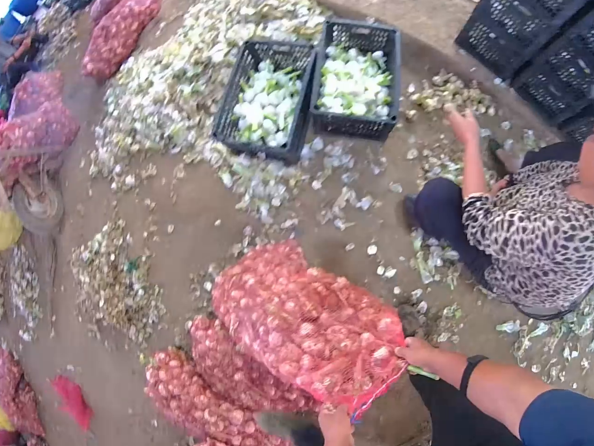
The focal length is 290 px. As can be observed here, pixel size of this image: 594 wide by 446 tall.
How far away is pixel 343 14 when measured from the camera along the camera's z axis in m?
1.07

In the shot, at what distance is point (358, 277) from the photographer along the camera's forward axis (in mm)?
1095

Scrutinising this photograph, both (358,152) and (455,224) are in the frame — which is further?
(358,152)

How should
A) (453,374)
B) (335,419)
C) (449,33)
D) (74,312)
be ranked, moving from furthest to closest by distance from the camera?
(74,312) → (449,33) → (335,419) → (453,374)

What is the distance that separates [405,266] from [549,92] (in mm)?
1039

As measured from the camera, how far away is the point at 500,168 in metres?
1.03

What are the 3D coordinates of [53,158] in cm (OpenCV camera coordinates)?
(-154.5, -41.7, 127.0)

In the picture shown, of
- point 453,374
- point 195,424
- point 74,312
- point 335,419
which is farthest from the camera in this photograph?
point 74,312

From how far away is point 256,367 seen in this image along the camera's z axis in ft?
3.07

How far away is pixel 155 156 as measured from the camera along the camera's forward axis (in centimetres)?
123.2

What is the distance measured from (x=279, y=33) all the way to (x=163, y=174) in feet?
2.75

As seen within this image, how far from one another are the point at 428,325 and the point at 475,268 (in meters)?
0.41

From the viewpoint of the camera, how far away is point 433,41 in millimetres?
985

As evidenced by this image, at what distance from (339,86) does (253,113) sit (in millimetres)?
345

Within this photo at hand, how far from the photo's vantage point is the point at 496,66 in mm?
907

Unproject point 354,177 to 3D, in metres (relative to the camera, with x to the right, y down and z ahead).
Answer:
(0.227, -0.183, 1.109)

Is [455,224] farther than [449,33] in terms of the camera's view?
No

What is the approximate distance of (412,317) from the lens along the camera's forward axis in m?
1.03

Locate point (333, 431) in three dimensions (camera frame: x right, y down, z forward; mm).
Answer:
(63, 402, 442)

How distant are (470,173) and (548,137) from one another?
2.866 feet

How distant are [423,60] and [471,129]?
2.203ft

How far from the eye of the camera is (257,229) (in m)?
1.15

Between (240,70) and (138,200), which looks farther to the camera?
(138,200)
